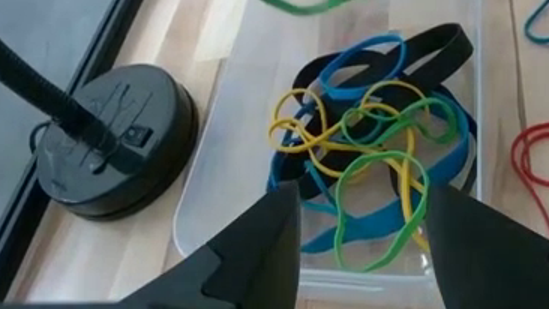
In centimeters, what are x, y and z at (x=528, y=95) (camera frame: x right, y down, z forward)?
(15.0, -3.5, 27.2)

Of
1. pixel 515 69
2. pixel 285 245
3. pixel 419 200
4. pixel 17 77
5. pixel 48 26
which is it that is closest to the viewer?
pixel 285 245

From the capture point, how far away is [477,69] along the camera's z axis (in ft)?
0.955

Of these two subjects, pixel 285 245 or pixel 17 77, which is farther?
pixel 17 77

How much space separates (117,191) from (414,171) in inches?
8.09

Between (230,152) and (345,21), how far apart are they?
0.134 m

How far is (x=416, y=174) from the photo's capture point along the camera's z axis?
9.65 inches

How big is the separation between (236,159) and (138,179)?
68 mm

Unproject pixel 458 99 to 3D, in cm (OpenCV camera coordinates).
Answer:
(11.3, -3.4, 28.9)

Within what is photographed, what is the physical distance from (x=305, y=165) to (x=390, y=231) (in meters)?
0.062

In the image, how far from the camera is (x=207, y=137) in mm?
373

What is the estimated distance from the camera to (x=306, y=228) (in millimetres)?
291

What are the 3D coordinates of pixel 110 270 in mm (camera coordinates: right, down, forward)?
(-111, 79, 349)

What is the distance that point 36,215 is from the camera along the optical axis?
40.2 centimetres

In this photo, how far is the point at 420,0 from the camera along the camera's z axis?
346 millimetres

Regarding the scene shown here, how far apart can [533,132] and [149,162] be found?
0.811 ft

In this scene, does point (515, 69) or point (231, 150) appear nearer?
point (515, 69)

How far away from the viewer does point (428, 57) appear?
30.9 centimetres

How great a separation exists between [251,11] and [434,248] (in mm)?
364

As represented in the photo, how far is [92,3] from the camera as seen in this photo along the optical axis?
2360 mm

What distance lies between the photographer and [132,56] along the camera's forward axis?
18.47 inches

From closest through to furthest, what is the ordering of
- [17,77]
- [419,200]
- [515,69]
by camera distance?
[419,200]
[515,69]
[17,77]

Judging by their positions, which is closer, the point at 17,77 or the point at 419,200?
the point at 419,200
